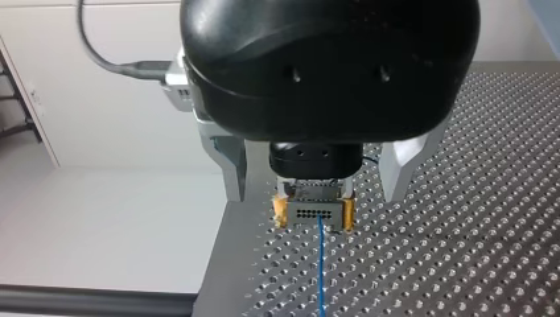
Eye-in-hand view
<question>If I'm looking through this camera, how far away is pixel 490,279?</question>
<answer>It's about 16.0 inches away.</answer>
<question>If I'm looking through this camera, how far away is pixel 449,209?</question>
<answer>It's about 19.4 inches away.</answer>
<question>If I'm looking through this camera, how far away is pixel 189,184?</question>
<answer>It's about 65.3 inches away.</answer>
